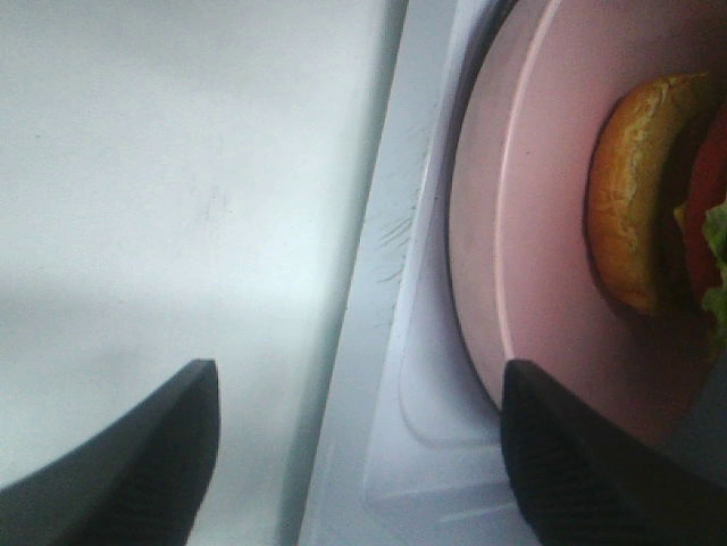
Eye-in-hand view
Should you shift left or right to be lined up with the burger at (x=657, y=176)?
Right.
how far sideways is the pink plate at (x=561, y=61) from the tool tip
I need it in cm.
Right: 8.3 cm.
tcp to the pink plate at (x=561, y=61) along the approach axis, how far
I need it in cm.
13.9 cm.
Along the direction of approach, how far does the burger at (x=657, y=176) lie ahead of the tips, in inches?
5.0 in.
